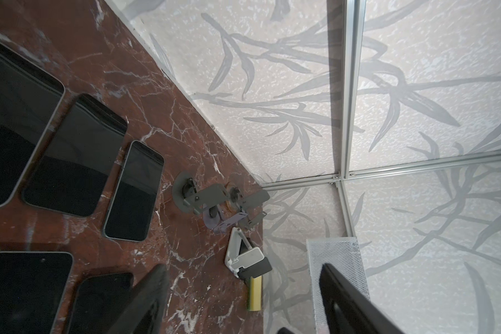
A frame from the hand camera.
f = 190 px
Measured against the claw, the phone at (x=126, y=225) lies left.
The phone at (x=126, y=225) lies at roughly 0.29 meters from the camera.
